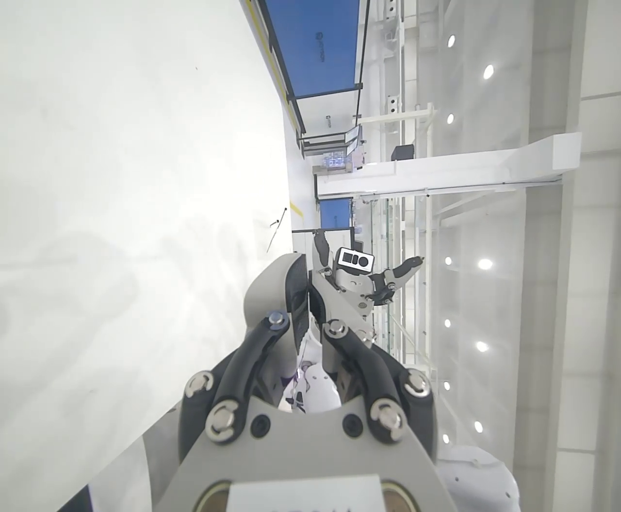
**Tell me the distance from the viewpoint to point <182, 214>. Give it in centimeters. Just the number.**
22.4

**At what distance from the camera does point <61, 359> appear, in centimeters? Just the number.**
12.2

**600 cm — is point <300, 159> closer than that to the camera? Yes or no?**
yes

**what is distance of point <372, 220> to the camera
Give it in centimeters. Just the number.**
515.6

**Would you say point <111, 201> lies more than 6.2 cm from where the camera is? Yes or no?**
yes

